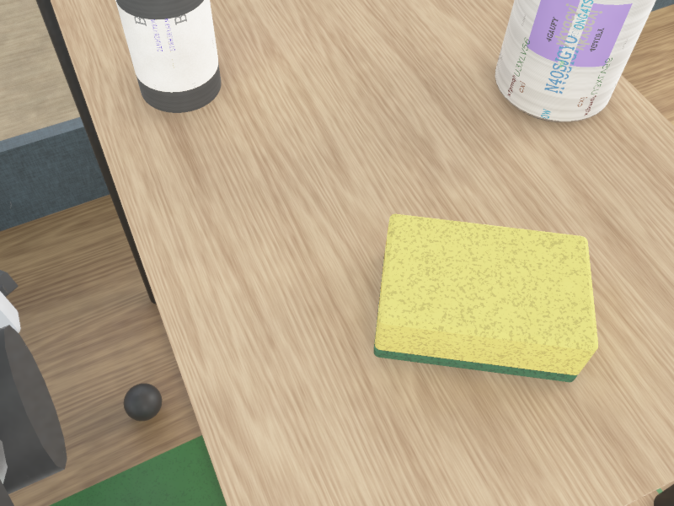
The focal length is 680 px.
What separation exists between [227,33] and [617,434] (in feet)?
1.01

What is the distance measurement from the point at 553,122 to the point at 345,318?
17.2 cm

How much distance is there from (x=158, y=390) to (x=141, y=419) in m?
0.04

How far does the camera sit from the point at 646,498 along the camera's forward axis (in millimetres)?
504

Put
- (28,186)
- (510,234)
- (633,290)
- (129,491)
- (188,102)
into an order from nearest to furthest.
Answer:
(510,234), (633,290), (188,102), (129,491), (28,186)

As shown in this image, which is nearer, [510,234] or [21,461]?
[510,234]

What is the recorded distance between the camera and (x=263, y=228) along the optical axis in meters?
0.33

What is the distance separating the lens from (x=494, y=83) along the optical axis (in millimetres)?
394

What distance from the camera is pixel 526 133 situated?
0.37 meters

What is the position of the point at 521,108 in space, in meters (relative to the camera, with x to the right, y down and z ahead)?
(0.102, -0.080, 0.375)

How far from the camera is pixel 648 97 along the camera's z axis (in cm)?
113.8

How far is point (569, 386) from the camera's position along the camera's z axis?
0.937 ft

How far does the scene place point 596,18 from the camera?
31.8cm

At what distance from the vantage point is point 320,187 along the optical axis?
13.59 inches

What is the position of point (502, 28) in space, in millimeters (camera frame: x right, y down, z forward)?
(104, -140, 424)

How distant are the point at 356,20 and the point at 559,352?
25.4cm

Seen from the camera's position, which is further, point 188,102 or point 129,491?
point 129,491

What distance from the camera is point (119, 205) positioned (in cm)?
71.6

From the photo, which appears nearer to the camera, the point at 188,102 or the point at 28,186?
the point at 188,102

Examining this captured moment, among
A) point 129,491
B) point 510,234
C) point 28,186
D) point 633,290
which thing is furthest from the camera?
point 28,186

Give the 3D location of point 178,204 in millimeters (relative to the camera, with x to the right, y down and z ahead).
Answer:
(-79, -24, 336)

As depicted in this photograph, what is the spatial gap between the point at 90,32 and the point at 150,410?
0.48 meters

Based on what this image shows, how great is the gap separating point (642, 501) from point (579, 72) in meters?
0.34
